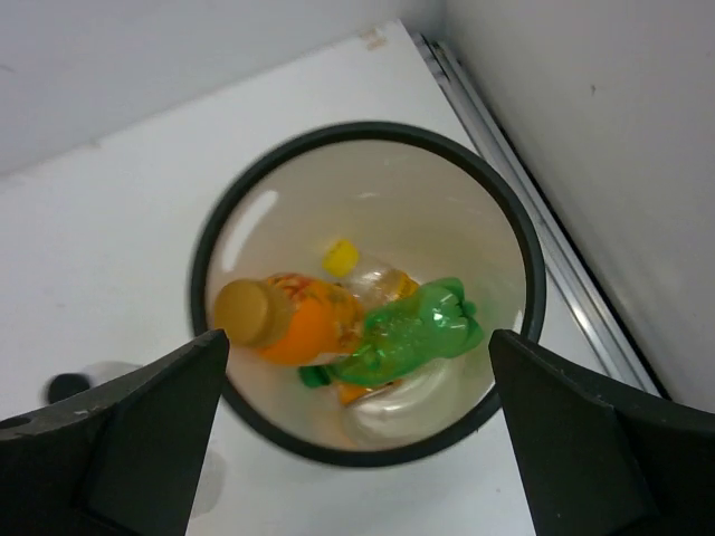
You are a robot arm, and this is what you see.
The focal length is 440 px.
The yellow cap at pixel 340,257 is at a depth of 347 mm.
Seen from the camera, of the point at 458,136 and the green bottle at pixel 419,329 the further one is the point at 458,136.
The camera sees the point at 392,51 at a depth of 575 mm.
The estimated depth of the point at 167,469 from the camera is 104 mm.
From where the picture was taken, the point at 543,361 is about 109 mm away.
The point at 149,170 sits 558 mm from the camera.
